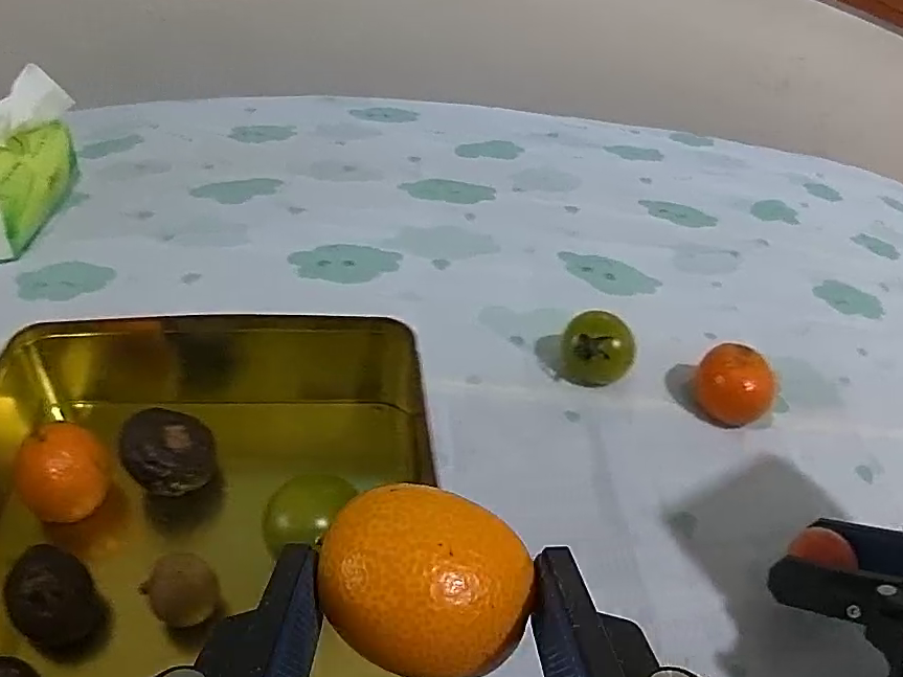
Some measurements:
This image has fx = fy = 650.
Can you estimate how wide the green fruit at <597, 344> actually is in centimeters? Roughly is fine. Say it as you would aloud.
Four centimetres
